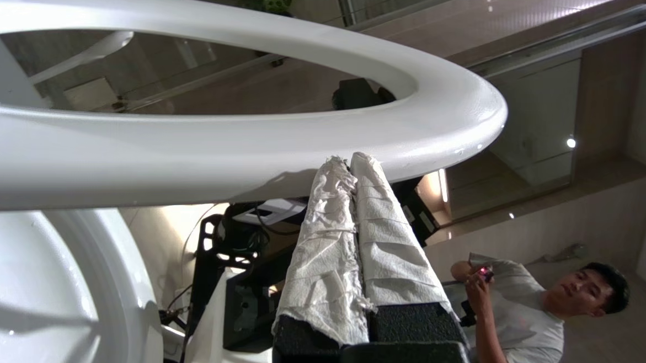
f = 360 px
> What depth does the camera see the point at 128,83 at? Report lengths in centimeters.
64.6 cm
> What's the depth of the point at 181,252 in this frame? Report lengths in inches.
49.6 in
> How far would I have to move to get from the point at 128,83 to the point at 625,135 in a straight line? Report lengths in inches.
82.2 in
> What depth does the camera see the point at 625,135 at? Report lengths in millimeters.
1739 mm
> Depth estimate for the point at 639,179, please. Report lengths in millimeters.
1659 mm
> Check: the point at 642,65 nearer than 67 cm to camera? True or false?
false
